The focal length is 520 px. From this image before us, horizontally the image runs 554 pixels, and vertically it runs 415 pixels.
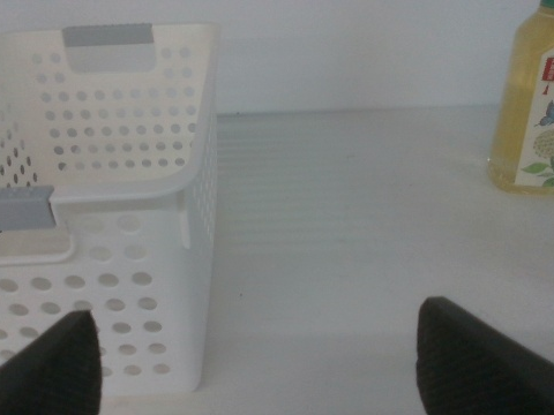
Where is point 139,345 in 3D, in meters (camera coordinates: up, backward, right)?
(-0.067, -0.252, -0.067)

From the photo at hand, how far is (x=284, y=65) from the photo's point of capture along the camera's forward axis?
0.602m

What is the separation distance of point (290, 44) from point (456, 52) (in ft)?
0.605

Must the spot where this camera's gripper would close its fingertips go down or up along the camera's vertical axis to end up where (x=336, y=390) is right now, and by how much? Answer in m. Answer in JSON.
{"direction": "down", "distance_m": 0.069}

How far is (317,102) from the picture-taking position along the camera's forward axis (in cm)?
62.8

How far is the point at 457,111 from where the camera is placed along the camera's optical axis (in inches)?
24.66

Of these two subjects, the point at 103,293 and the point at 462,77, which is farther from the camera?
the point at 462,77

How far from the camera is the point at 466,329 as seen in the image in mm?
100

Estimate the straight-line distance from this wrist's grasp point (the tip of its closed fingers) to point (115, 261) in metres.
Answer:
0.121

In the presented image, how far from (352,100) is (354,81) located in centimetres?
2.4

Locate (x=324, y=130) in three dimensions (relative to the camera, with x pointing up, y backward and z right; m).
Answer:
(0.087, -0.593, 0.054)

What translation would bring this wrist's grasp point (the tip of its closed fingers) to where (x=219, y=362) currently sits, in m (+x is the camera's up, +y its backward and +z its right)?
(-0.060, -0.188, -0.031)

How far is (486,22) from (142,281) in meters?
0.503

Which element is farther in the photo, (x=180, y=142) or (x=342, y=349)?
(x=180, y=142)

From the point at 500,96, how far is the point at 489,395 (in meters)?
0.599

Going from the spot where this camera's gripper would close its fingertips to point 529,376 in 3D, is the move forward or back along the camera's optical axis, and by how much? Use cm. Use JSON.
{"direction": "back", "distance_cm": 3.5}

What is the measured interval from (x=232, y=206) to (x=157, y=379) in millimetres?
210

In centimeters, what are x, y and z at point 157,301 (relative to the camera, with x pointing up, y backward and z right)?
(-4.3, -23.6, -5.4)

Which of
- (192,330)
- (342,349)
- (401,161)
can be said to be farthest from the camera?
(401,161)

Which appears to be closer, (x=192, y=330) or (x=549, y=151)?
(x=192, y=330)

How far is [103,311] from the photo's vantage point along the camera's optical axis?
0.239 meters

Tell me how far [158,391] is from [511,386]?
0.228 metres

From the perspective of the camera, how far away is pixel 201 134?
23.7cm

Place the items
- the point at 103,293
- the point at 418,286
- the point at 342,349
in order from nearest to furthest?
the point at 103,293 → the point at 342,349 → the point at 418,286

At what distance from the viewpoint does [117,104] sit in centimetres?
43.9

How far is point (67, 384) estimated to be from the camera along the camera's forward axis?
0.312 feet

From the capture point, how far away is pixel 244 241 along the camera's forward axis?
41.4 cm
